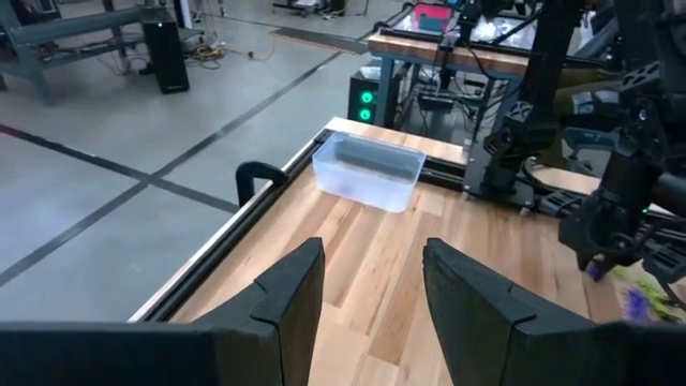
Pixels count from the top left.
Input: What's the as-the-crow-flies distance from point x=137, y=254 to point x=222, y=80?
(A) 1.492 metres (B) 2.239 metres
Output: (B) 2.239 metres
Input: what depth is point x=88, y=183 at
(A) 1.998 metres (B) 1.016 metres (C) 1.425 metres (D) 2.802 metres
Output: (A) 1.998 metres
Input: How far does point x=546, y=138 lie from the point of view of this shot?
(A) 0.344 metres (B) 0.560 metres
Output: (B) 0.560 metres
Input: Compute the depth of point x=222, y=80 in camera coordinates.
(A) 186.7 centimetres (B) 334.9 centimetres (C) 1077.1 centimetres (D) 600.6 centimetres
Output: (B) 334.9 centimetres
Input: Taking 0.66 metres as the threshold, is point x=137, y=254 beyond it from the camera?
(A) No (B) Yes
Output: (B) Yes
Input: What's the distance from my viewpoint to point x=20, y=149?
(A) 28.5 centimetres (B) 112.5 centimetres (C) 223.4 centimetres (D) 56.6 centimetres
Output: (C) 223.4 centimetres
